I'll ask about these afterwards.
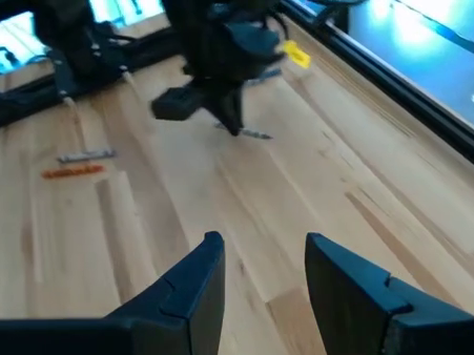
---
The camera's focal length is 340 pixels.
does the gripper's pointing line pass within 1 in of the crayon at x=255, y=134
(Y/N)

N

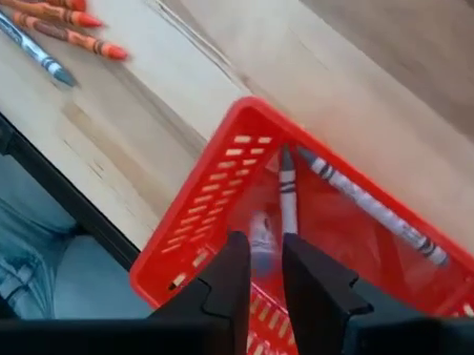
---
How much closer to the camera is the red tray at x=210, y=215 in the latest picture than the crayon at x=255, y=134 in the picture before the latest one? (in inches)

10.6 in

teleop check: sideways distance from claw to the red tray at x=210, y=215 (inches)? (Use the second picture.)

1.0 in left

